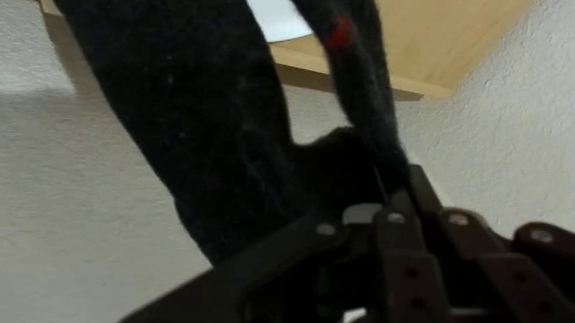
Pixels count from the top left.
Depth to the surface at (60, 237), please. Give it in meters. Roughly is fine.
0.61
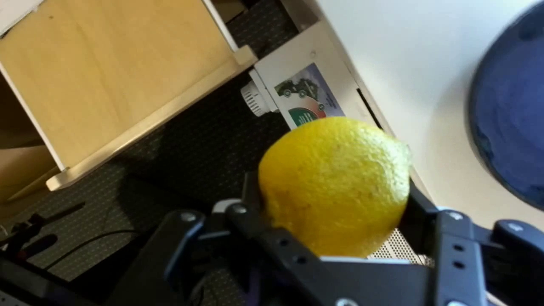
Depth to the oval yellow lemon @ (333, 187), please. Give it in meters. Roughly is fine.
0.13
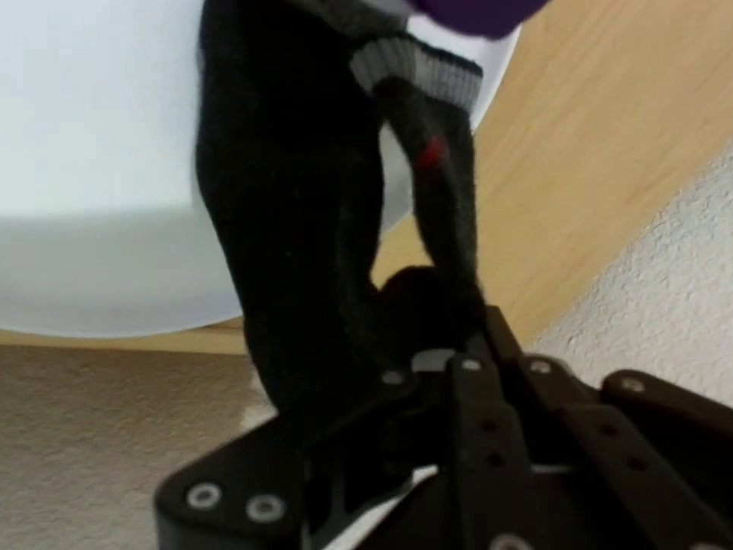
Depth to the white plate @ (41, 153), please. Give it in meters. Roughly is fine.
0.20
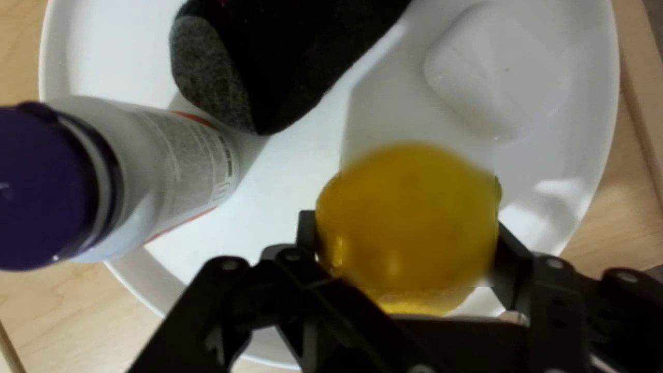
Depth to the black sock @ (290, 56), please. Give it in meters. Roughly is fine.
0.17
